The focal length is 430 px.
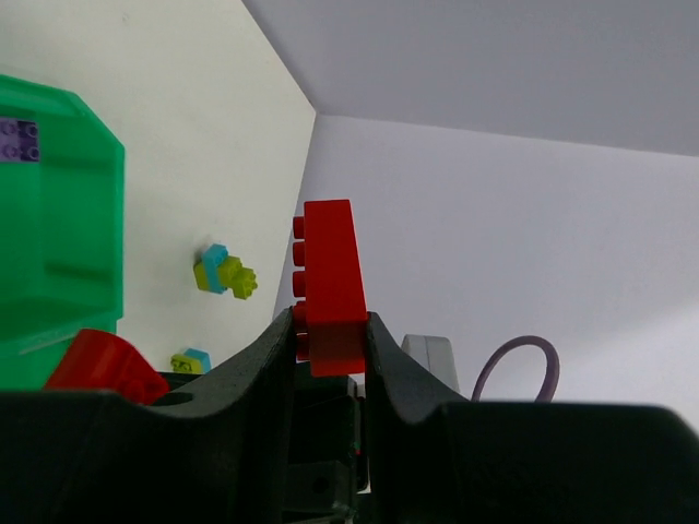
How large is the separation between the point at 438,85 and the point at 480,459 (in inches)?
30.68

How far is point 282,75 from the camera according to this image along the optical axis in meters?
0.732

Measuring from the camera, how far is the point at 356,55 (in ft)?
2.230

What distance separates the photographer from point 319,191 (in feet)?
3.056

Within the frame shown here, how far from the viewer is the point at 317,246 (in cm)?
15.4

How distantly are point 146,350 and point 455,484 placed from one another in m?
0.564

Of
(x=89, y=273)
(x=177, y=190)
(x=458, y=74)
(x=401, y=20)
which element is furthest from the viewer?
(x=458, y=74)

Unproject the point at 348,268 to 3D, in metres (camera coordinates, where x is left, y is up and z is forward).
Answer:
(0.000, -0.001, 0.147)

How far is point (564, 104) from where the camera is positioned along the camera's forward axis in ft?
2.331

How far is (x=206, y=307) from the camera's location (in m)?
0.642

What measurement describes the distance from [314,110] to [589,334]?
2.321 ft

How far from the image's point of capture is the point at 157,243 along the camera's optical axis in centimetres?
51.0

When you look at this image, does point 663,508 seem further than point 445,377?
No

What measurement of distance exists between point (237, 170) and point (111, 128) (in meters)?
0.247

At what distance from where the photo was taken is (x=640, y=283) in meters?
0.790

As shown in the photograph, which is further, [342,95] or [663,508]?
[342,95]

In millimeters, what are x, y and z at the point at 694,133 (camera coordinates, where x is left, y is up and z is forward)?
(-590, 223, 720)
